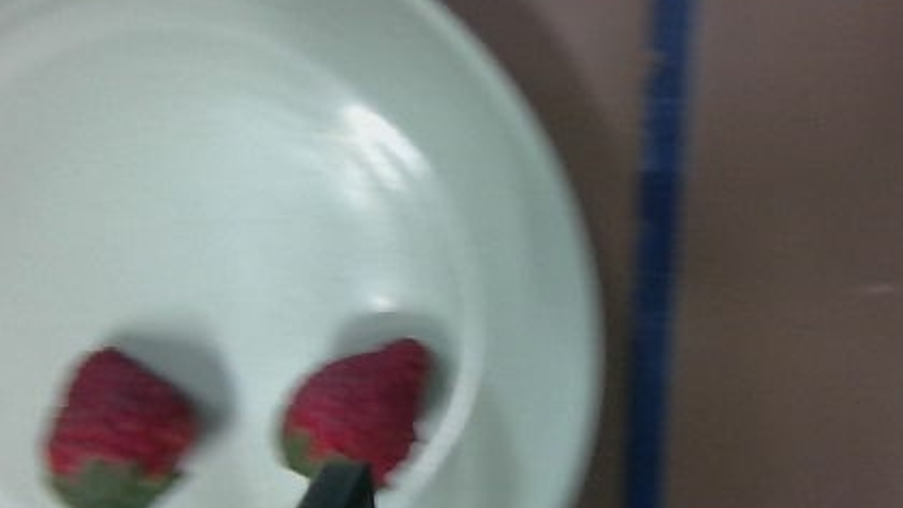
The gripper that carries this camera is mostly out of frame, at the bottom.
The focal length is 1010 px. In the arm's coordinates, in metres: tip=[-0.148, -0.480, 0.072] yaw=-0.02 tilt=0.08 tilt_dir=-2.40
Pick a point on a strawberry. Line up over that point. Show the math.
Strawberry: pixel (123, 431)
Going straight down, the gripper lands at: (677, 338)
Offset right in the picture ≈ -0.117 m
Offset up in the picture ≈ -0.012 m
Picture right, in the arm's axes = (cos(yaw), sin(yaw)) = (cos(-0.02), sin(-0.02)) = (1.000, -0.020)
Picture up, in the arm's axes = (-sin(yaw), cos(yaw)) = (0.020, 1.000)
Move = offset right × picture right + offset up × picture up = -0.117 × (1.000, -0.020) + (-0.012) × (0.020, 1.000) = (-0.117, -0.010) m
New position = tip + move = (-0.148, -0.480) + (-0.117, -0.010) = (-0.265, -0.490) m
Length of the move = √((-0.117)² + (-0.010)²) = 0.117 m
Already lined up (within 0.02 m)? 0.117 ≥ 0.02, so no
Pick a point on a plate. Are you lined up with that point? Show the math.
Plate: pixel (205, 143)
Going straight down, the gripper lands at: (677, 338)
Offset right in the picture ≈ -0.103 m
Offset up in the picture ≈ 0.045 m
Picture right, in the arm's axes = (cos(yaw), sin(yaw)) = (cos(-0.02), sin(-0.02)) = (1.000, -0.020)
Picture up, in the arm's axes = (-sin(yaw), cos(yaw)) = (0.020, 1.000)
Move = offset right × picture right + offset up × picture up = -0.103 × (1.000, -0.020) + 0.045 × (0.020, 1.000) = (-0.102, 0.047) m
New position = tip + move = (-0.148, -0.480) + (-0.102, 0.047) = (-0.250, -0.433) m
Length of the move = √((-0.102)² + 0.047²) = 0.112 m
Lined up (within 0.02 m)? 0.112 ≥ 0.02, so no
